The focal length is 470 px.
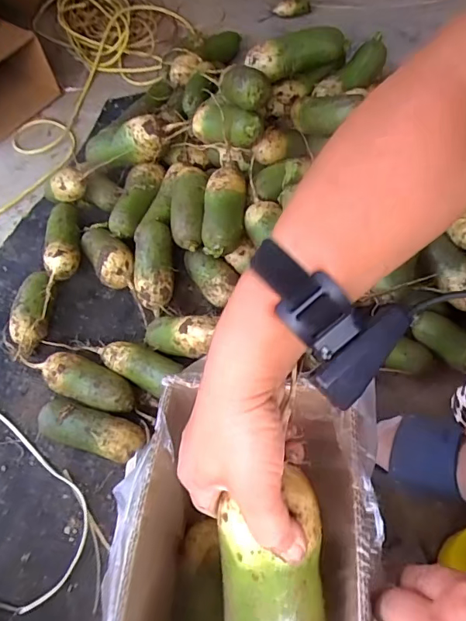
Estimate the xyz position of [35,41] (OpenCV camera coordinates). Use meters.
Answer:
(-0.409, -0.557, 0.958)

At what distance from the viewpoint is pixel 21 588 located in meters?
0.60

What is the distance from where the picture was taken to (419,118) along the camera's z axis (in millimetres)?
223

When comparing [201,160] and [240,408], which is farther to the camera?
[201,160]

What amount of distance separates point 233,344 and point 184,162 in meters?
0.68

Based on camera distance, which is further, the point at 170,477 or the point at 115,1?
the point at 115,1

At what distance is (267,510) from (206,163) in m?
0.73

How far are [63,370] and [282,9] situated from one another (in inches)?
35.58

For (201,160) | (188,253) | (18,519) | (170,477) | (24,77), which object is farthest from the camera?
(24,77)

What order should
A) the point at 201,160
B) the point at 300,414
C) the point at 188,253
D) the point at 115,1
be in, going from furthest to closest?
1. the point at 115,1
2. the point at 201,160
3. the point at 188,253
4. the point at 300,414

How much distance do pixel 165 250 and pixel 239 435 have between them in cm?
53.7

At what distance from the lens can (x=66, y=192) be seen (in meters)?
0.83

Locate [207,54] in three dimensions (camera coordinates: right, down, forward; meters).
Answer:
(-0.057, -0.568, 1.024)

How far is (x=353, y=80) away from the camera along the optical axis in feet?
2.46

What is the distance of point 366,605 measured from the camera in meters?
0.28

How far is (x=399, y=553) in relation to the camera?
23.43 inches

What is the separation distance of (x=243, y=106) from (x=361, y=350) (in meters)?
0.52

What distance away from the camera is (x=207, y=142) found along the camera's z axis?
2.609ft

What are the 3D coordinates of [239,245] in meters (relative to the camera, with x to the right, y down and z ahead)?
(0.010, -0.105, 0.747)

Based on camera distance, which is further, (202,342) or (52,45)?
(52,45)

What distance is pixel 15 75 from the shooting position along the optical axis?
97.5 cm

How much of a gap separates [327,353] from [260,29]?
1063mm

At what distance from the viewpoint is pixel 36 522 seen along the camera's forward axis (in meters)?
0.64
